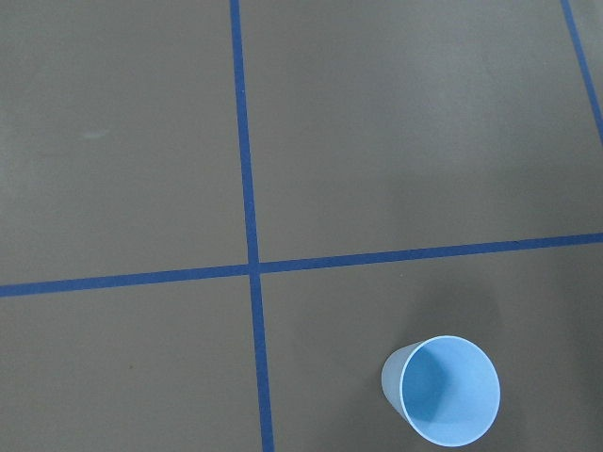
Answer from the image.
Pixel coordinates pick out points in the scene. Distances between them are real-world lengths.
The vector from the spot at (416, 61) to the spot at (339, 411) has a length of 374 millimeters.
The spot at (204, 34) and the spot at (440, 82) sit about 260 millimeters from each other.
From the viewpoint of this photo, the spot at (3, 164) is 406 millimeters away.
Taking depth into account, the spot at (183, 363) and the spot at (3, 164) are 250 millimeters apart.
